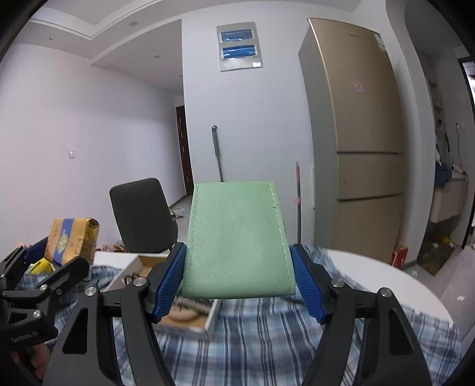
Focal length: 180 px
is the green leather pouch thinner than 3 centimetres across No.
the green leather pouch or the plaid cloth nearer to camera The green leather pouch is nearer.
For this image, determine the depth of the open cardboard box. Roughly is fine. Maybe 37 centimetres.
